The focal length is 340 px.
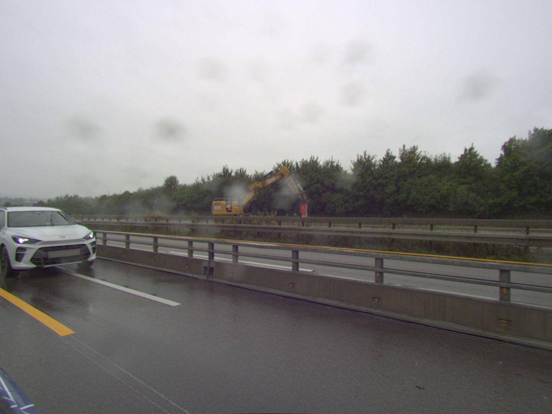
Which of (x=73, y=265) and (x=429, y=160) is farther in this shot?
(x=429, y=160)

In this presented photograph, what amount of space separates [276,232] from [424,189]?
2464cm

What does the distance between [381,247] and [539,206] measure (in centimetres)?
2521

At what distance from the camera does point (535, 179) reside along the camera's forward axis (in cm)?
2907

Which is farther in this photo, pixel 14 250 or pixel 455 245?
pixel 455 245

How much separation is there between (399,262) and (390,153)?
103 feet

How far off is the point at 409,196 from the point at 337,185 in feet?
29.5

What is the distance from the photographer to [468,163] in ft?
107

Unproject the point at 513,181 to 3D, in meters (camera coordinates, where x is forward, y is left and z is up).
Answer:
(30.05, -20.54, 2.13)

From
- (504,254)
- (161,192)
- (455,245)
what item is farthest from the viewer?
(161,192)

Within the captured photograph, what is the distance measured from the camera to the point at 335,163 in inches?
1724

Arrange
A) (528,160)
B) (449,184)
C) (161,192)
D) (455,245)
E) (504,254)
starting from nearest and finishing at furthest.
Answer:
(504,254), (455,245), (528,160), (449,184), (161,192)

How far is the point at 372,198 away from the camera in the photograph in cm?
3894

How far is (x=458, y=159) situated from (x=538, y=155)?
261 inches

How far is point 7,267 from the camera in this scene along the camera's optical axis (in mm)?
7741

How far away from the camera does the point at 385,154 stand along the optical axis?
3879 cm

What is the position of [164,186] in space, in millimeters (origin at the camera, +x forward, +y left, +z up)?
(68325, 22240, 3918)

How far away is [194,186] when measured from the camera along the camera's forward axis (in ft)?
195

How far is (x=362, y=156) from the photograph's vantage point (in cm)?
4017

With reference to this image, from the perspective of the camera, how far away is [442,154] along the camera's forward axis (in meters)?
36.8

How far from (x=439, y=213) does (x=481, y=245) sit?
25.7 metres

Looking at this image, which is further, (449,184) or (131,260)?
(449,184)

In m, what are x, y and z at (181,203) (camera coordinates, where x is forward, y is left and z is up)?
(61.58, 16.93, 0.66)
